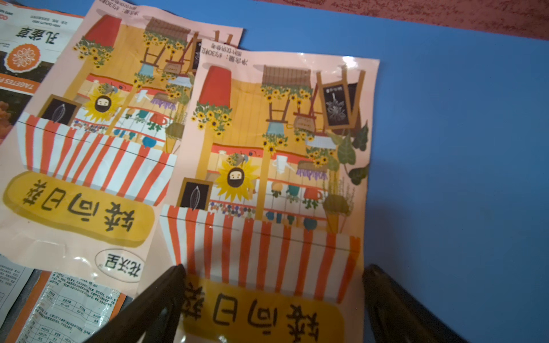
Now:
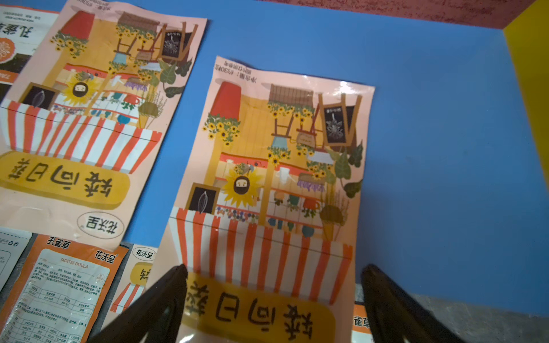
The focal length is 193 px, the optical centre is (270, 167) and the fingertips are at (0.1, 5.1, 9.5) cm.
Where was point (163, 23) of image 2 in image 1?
[194, 31]
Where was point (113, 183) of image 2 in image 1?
[136, 217]
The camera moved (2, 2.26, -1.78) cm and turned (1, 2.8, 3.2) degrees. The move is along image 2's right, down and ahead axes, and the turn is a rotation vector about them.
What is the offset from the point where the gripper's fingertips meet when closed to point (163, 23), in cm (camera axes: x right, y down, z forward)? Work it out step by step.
In image 1: (194, 31)
Lens distortion: small, but non-square pixels can throw off triangulation
Estimated depth ≈ 16.0 cm
Right of the camera ≈ -9.0 cm
Down from the camera ≈ -11.2 cm
From the fingertips = (right, down, depth) - fingertips = (-9.0, -11.2, 16.0) - (0.1, 5.1, 9.5) = (-9.1, -16.3, 6.5) cm
Would the fingertips close on that exact spot? no
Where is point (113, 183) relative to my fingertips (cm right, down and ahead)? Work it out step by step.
In image 1: (136, 217)
Lens distortion: small
Without the rotation = (136, 217) rotated by (-1, -2.8, -3.2) degrees = (124, 230)
Disparity in y = 230 - 183 = 47 px
Pixels from centre = 230 - 167 = 63 px
Depth = (focal length · move down - pixels from centre · move ahead) / disparity = (193 · 2.26 - 63 · (-1.78)) / 47 = (436.18 - (-112.14)) / 47 = 548.32 / 47 = 11.7 cm
Right of the camera = (x - centre x) · depth / focal length = (113 - 270) · 11.7 / 193 = -9.5 cm
Down from the camera = (y - centre y) · depth / focal length = (183 - 167) · 11.7 / 193 = 1.0 cm
From the fingertips = (right, down, depth) - fingertips = (-9.5, 1.0, 11.7) - (0.1, 5.1, 9.5) = (-9.6, -4.1, 2.2) cm
Would the fingertips close on that exact spot? no
